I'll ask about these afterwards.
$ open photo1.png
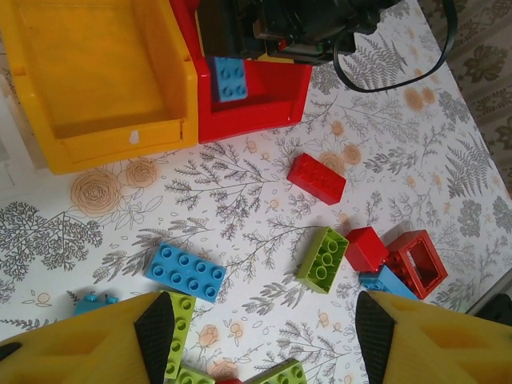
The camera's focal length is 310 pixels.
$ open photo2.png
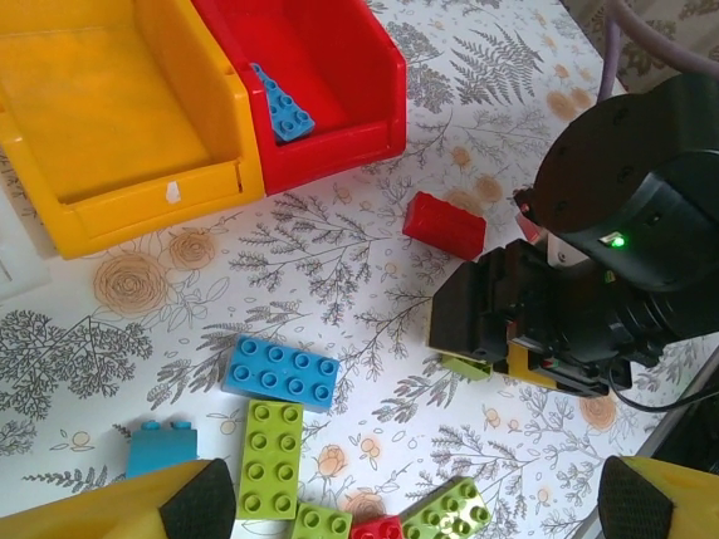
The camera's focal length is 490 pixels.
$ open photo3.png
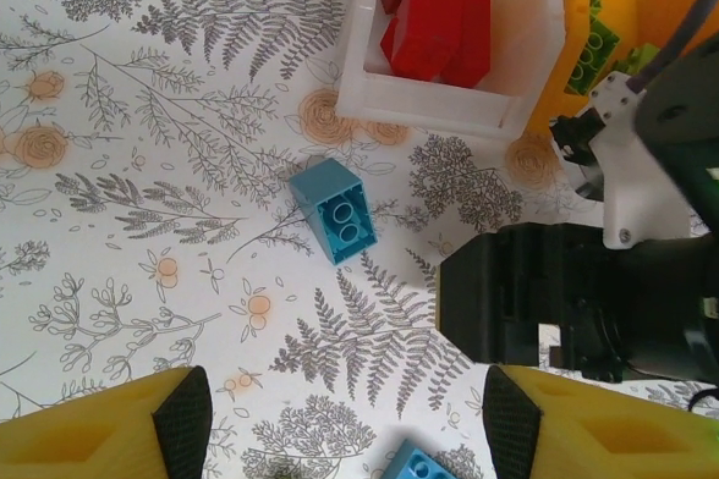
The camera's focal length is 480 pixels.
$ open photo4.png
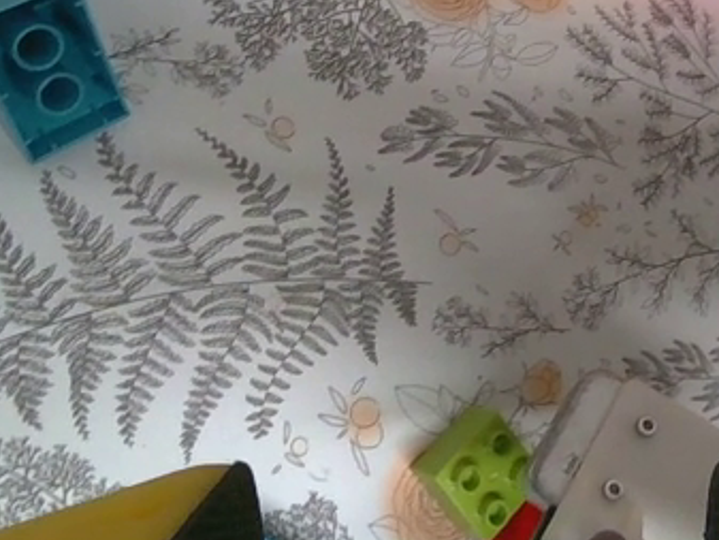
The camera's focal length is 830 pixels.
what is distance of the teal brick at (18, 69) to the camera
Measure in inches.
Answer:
Close to 9 inches.
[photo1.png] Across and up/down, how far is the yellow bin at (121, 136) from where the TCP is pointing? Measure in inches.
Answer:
About 4 inches to the left and 0 inches up.
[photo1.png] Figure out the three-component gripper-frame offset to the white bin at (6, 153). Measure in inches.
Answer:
Move 7 inches to the left, 0 inches up and 5 inches forward.
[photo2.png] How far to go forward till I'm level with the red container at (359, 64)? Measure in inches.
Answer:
I'd say 13 inches.
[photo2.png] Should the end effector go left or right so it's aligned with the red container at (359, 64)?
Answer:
left
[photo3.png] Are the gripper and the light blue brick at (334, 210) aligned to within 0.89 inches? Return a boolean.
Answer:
False
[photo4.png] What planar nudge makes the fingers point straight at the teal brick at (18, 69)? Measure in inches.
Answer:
Correction is 5 inches to the left and 0 inches up.
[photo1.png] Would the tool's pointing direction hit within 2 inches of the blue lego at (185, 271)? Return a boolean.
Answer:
False
